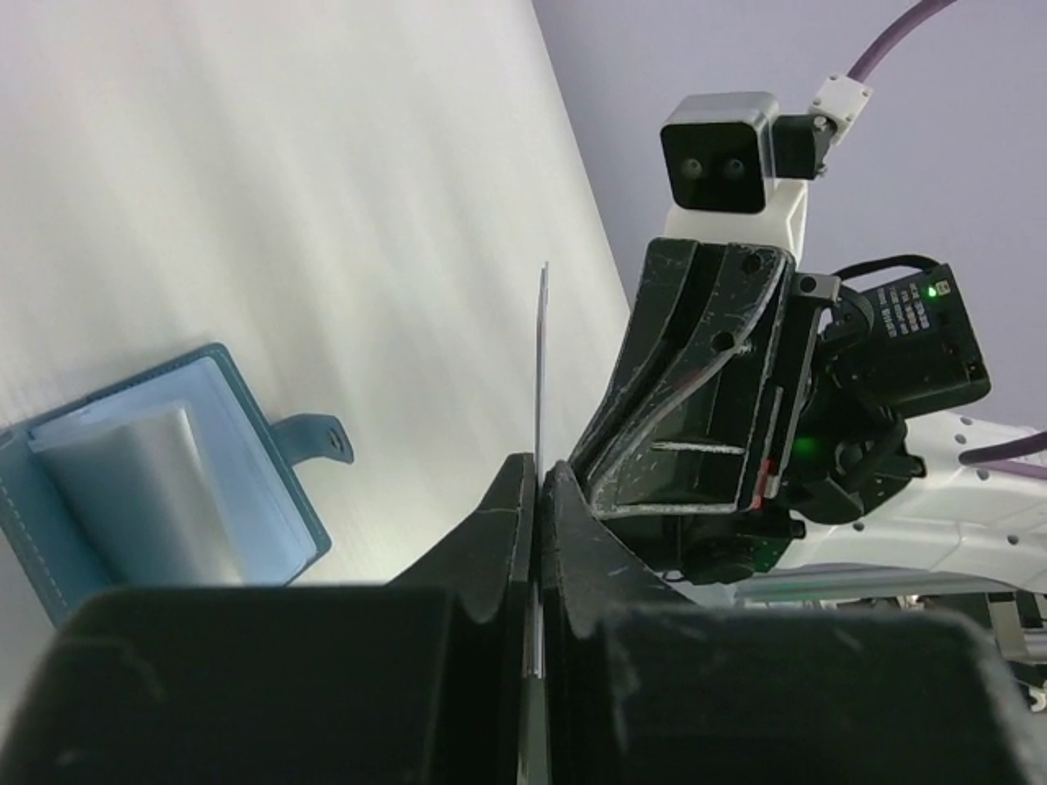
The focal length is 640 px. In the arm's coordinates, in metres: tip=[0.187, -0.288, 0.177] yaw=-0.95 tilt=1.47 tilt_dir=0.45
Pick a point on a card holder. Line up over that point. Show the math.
Card holder: pixel (62, 551)
Spot straight below the gripper: (170, 557)
Offset right in the picture: about -0.030 m
Offset up in the picture: about -0.003 m
Picture right, in the arm's axes = (cos(yaw), sin(yaw)) = (cos(-0.95), sin(-0.95)) = (0.582, -0.813)
Picture up, in the arm's axes = (-sin(yaw), cos(yaw)) = (0.813, 0.582)
Move = offset right * picture right + offset up * picture up = -0.030 * (0.582, -0.813) + (-0.003) * (0.813, 0.582) = (-0.020, 0.023) m
Target = tip + move = (0.187, -0.288) + (-0.020, 0.023) = (0.167, -0.265) m
Distance to move = sqrt((-0.020)^2 + 0.023^2) = 0.030 m
Lined up before the move (within 0.02 m)? 0.030 >= 0.02, so no
